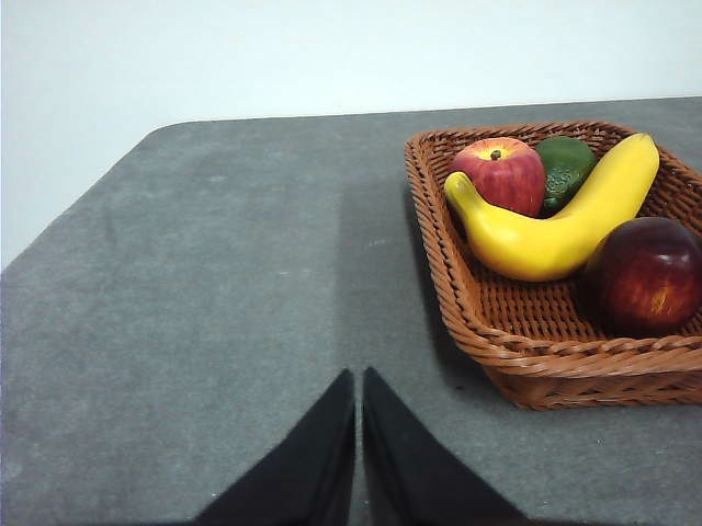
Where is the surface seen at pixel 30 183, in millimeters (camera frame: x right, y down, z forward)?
(-488, -119, 742)

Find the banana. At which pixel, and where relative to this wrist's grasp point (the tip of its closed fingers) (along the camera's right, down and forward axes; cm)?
(561,219), offset (12.7, -5.8, 19.3)

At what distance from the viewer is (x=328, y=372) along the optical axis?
0.284 m

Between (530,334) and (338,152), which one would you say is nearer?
(530,334)

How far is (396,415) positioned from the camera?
9.6 centimetres

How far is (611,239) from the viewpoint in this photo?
272 mm

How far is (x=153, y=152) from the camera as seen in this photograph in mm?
603

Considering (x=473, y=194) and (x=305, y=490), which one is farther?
(x=473, y=194)

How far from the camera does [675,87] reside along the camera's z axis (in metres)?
0.686

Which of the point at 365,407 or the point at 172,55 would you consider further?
the point at 172,55

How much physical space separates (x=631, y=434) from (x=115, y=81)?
70.1 centimetres

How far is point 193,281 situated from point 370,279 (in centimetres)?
13.0

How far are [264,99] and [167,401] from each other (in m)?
0.508

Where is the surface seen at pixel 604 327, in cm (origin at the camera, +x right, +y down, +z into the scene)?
(13.8, 3.6, 28.2)

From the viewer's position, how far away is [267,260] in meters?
0.387

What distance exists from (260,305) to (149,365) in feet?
0.258

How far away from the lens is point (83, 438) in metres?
0.253

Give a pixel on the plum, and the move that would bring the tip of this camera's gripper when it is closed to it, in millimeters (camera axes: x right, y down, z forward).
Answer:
(644, 273), offset (142, -25, 129)

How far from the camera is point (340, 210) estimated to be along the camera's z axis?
453mm
